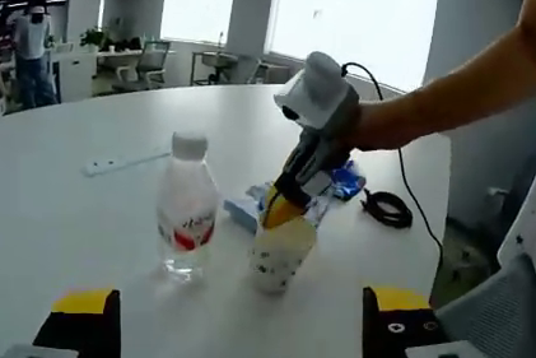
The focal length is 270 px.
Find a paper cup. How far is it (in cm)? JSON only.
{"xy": [280, 249], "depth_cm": 26.6}
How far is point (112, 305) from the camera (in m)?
0.09
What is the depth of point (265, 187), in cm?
49.2
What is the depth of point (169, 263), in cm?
27.8
